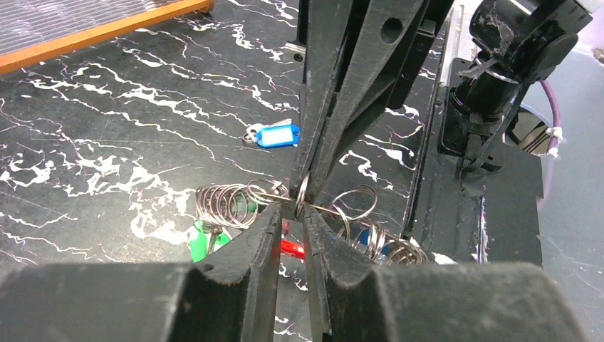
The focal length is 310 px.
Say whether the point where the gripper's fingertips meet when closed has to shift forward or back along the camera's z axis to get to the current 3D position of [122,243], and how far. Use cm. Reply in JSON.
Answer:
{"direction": "forward", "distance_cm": 9.5}

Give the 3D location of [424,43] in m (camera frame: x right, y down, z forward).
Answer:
(0.061, -0.062, 0.146)

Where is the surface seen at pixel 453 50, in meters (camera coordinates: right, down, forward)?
(0.246, -0.194, 0.478)

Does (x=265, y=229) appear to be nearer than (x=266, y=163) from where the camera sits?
Yes

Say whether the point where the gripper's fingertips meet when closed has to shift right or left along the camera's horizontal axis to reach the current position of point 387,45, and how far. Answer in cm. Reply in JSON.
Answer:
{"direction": "right", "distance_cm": 3.8}

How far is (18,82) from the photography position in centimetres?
33.6

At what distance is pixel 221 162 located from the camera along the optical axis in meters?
0.30

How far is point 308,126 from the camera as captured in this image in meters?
0.13

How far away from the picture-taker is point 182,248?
0.810 ft

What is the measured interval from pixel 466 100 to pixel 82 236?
0.42 m

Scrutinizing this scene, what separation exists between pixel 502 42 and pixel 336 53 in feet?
0.87

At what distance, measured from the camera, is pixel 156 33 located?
419 mm

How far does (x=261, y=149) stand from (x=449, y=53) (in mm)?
351

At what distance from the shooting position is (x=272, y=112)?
0.35m

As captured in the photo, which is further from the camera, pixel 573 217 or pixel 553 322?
pixel 573 217

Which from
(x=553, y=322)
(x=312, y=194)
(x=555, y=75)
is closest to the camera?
(x=553, y=322)

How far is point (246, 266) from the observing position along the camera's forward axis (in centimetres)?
7.6

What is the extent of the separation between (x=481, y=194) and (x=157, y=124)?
0.34 meters

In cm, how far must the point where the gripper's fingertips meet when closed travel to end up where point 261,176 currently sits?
15.1

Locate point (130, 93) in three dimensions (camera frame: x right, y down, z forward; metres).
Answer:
(-0.187, -0.090, 0.345)

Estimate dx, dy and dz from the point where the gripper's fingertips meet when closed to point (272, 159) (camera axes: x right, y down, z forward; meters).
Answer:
(-0.022, -0.032, 0.162)

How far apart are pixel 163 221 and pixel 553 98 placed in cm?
47.7

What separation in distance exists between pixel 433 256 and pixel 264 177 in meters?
0.17

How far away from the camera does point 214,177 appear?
290mm

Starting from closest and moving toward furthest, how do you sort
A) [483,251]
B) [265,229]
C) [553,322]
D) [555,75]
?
[553,322], [265,229], [483,251], [555,75]

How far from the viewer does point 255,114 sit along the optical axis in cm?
34.6
